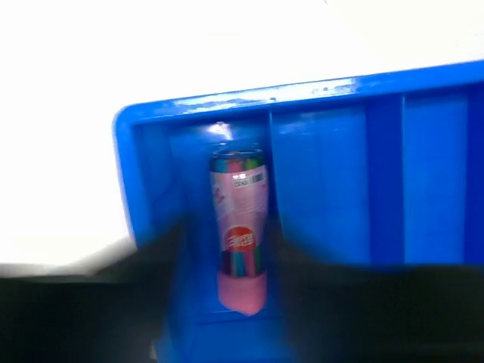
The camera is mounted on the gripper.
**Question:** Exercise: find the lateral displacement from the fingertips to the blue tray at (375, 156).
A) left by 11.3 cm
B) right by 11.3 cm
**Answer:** B)

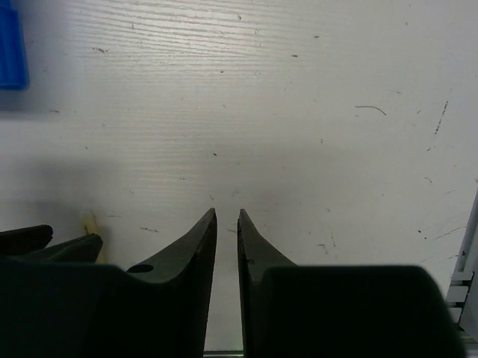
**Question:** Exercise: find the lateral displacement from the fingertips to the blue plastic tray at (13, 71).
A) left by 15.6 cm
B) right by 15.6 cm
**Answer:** A)

